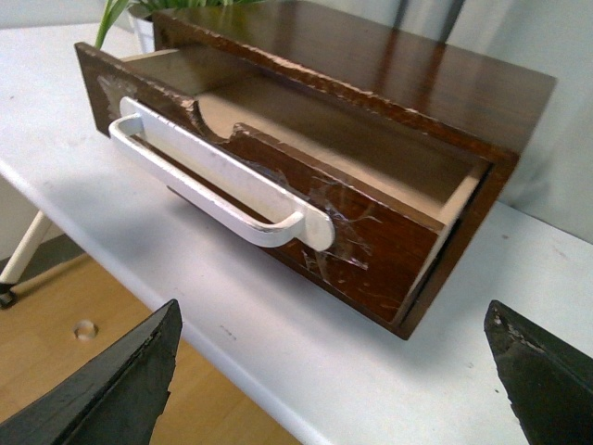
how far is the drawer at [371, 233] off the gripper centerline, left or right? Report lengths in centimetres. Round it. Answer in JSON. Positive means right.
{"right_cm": 3}
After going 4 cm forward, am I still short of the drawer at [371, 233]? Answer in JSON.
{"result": true}
